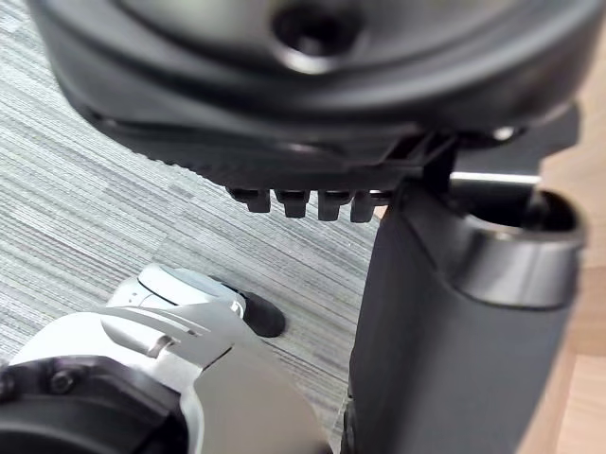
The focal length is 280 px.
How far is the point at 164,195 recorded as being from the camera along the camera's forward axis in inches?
23.85

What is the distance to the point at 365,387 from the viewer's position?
69 mm

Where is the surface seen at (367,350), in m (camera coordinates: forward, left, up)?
(0.070, -0.013, -0.027)

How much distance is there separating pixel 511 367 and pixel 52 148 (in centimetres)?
79.5

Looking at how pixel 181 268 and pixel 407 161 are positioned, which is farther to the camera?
pixel 181 268

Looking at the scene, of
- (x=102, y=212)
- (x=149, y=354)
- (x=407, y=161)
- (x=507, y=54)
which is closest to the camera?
(x=507, y=54)

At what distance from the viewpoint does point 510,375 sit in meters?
0.048

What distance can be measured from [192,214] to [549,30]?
0.649 meters

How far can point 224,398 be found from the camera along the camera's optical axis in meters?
0.094

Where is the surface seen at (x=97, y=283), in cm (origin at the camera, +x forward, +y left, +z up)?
(55.2, 42.6, -8.3)

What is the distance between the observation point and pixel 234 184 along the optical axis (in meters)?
0.086

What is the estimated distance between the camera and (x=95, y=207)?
571 mm

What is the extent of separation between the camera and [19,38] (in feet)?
1.900

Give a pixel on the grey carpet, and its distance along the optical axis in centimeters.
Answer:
(114, 189), 58.4 centimeters

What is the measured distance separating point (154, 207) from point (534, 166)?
668 mm

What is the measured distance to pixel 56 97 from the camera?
583 mm

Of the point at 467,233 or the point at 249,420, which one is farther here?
the point at 249,420

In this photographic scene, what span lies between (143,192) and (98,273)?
18.3 cm
